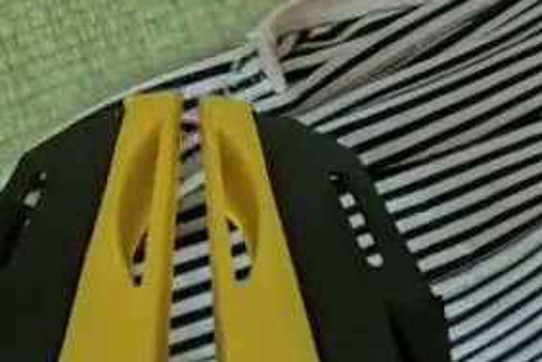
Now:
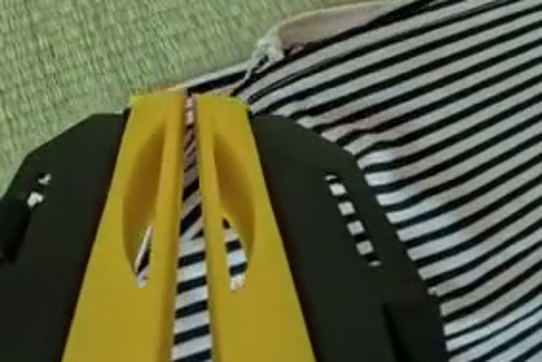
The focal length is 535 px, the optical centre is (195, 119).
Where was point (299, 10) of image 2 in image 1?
out of view
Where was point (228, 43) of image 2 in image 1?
[211, 26]
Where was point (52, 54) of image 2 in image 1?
[17, 43]
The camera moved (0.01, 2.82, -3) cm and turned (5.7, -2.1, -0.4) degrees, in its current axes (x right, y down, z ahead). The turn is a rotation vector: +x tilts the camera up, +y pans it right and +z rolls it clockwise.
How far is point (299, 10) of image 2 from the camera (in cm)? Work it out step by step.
Match in image 1: out of view, so can't triangulate
Estimated depth ≈ 37.2 cm
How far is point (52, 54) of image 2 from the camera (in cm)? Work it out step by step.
Match in image 1: (17, 43)
Lens distortion: too large to triangulate
Estimated depth ≈ 34.7 cm
